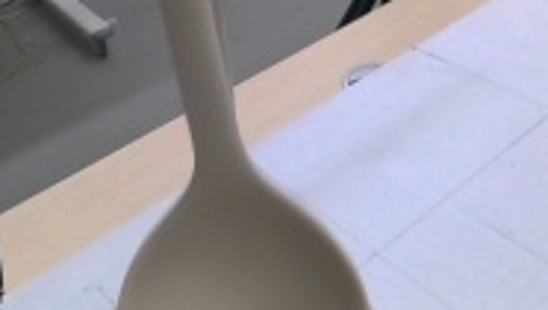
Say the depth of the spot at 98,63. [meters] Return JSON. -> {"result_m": 1.75}
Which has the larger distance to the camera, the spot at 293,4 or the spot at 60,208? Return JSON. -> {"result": "spot at 293,4"}
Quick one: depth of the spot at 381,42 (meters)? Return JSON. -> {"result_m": 0.61}
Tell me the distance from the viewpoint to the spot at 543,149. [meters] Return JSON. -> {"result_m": 0.47}
